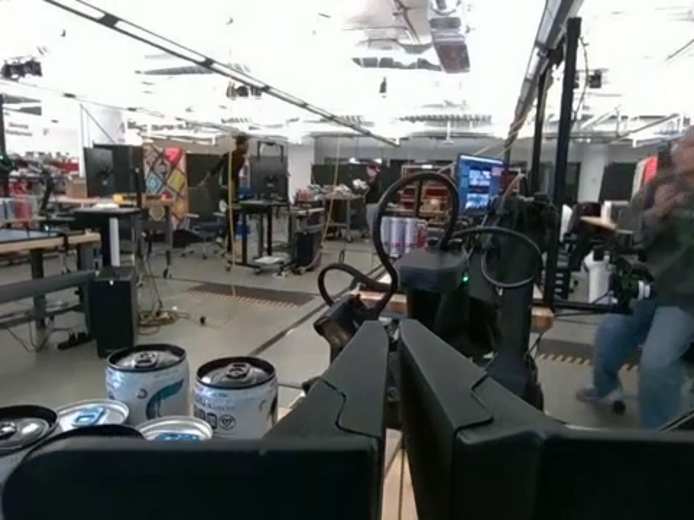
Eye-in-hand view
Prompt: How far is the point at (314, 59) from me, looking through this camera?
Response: about 5.2 metres

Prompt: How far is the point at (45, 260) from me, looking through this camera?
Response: about 3.7 metres

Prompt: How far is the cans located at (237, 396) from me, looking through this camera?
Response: about 0.3 metres

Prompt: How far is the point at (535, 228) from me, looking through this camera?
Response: about 0.6 metres

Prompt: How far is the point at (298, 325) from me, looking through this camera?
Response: about 4.0 metres

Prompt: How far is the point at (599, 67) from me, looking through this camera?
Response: about 4.7 metres

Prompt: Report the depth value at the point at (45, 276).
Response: about 3.5 metres

